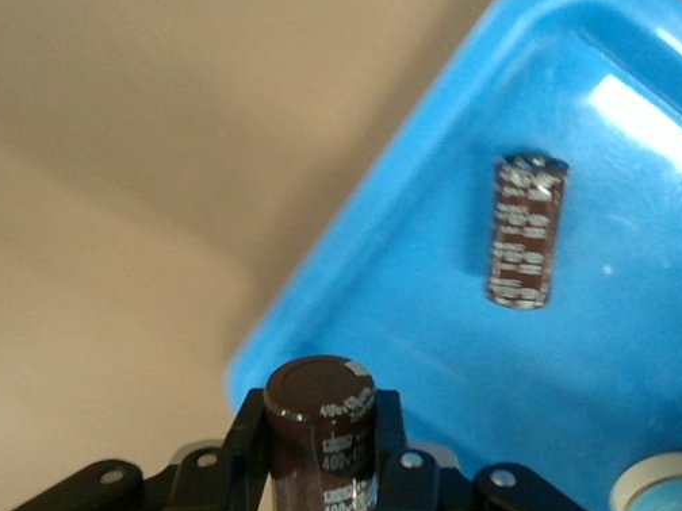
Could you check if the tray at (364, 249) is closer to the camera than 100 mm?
No
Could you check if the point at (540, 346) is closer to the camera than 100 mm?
No
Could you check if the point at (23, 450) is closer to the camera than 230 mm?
No
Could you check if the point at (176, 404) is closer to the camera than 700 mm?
Yes
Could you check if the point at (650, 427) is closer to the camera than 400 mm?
Yes
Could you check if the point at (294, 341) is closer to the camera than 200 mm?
No
